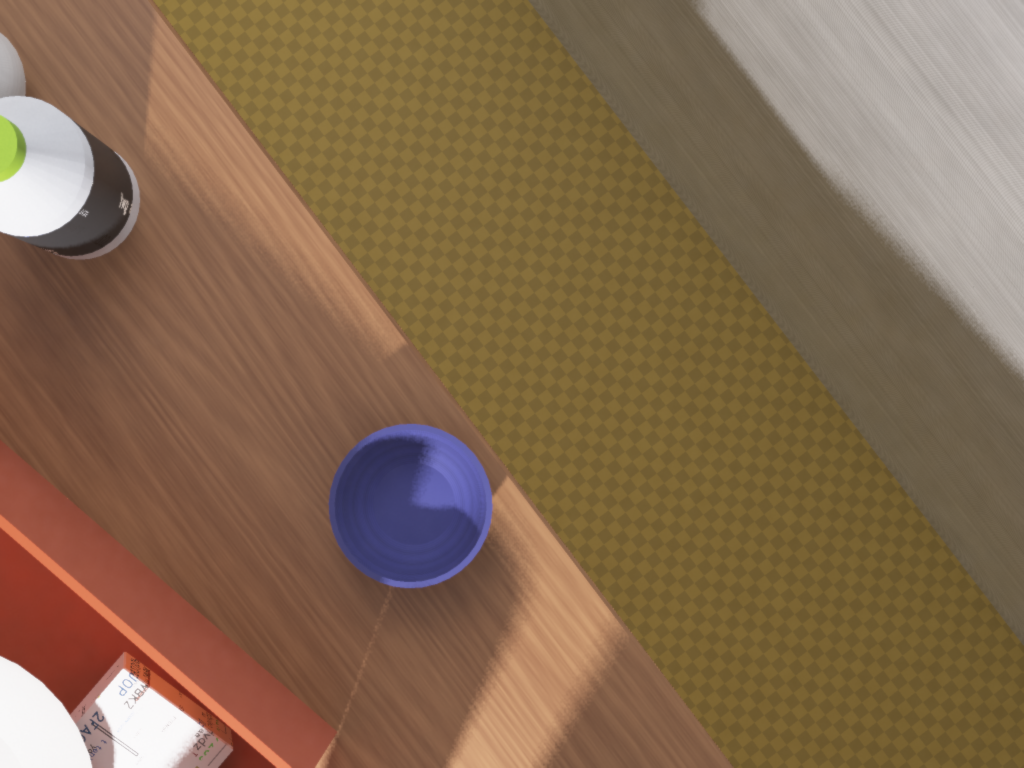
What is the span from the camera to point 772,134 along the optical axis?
110.5 centimetres

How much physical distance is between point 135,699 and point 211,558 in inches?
3.35

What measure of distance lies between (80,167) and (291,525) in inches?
8.59

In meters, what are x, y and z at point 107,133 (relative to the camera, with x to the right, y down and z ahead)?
(-0.216, -0.134, 0.826)

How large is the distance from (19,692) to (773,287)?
34.28 inches

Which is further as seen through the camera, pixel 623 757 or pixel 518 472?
pixel 518 472

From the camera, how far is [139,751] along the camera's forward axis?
0.773m

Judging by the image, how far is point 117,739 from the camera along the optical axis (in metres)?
0.770

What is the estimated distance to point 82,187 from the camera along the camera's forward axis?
72.1 centimetres

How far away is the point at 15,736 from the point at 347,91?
91.7 centimetres

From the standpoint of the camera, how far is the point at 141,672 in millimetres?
779

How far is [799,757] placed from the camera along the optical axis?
1517 millimetres

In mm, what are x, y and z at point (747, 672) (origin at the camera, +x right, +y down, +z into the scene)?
(231, 283, 1521)

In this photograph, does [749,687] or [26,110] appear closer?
[26,110]

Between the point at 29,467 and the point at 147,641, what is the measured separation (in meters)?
0.164

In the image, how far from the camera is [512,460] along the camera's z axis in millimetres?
1530

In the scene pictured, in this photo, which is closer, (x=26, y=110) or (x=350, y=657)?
(x=26, y=110)

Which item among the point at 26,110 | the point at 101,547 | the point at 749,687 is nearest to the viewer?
the point at 26,110

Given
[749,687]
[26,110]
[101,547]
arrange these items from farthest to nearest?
[749,687] → [101,547] → [26,110]

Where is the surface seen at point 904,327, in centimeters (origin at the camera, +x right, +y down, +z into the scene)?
(28.8, -4.2, 113.7)

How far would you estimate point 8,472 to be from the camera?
0.773m

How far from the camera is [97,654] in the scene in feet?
2.660

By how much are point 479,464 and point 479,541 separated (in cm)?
3.9
